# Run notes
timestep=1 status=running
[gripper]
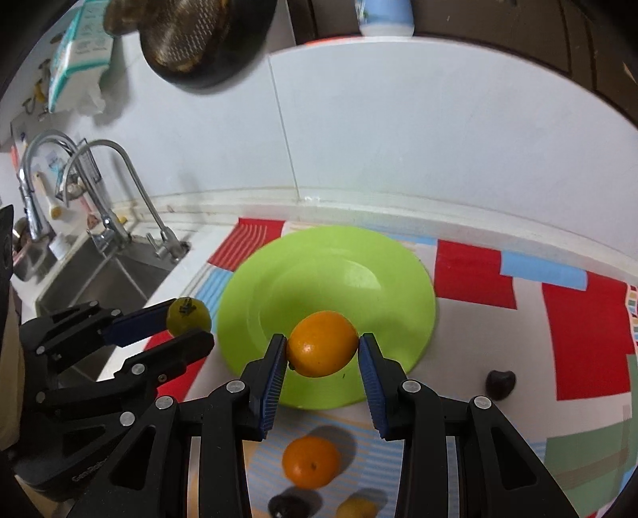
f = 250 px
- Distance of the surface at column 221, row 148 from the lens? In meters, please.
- 0.308 m.
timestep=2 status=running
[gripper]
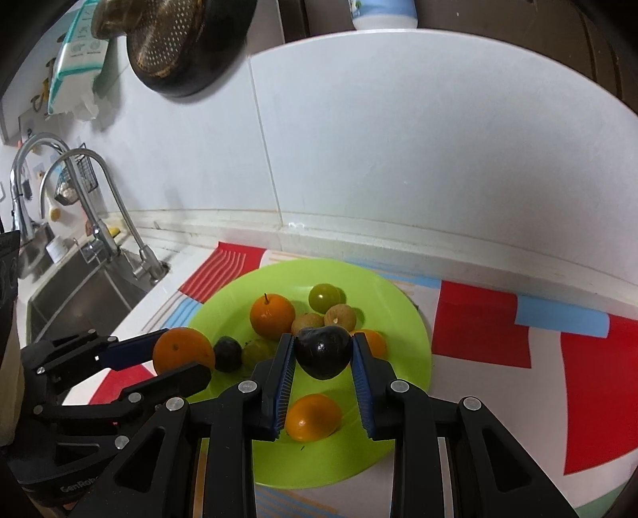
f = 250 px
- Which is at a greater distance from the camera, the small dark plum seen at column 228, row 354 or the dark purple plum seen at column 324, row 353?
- The small dark plum.
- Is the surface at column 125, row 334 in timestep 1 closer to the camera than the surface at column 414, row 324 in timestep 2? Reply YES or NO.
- YES.
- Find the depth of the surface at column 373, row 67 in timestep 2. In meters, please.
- 0.141 m.
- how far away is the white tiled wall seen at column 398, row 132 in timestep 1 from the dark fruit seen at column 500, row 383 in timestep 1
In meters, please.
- 0.258 m.
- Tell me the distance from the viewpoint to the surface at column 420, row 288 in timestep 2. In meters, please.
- 0.227 m.
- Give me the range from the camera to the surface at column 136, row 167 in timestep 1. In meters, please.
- 0.398 m.
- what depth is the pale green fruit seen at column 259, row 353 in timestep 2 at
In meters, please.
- 0.180 m.
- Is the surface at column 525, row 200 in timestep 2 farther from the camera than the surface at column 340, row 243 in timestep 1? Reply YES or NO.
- NO.
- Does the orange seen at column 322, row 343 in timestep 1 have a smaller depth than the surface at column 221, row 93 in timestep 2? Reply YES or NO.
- YES.
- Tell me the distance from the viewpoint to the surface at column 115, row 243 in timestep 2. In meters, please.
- 0.449 m.
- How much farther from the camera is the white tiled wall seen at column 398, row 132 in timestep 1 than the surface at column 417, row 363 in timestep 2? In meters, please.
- 0.055 m.
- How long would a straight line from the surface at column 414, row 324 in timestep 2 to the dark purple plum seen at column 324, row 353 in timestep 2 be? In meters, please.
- 0.112 m.
